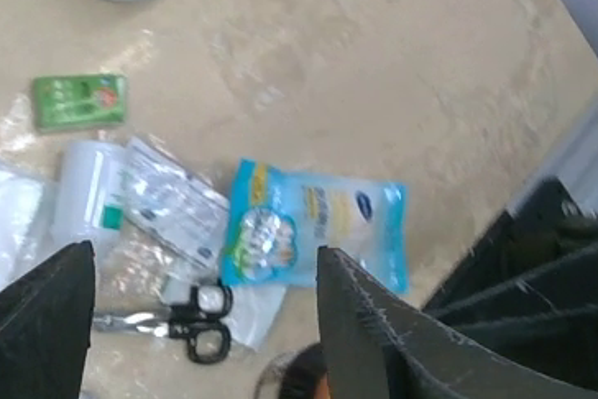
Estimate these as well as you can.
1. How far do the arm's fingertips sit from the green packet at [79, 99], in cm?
31.7 centimetres.
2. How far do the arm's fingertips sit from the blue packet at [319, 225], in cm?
36.6 centimetres.
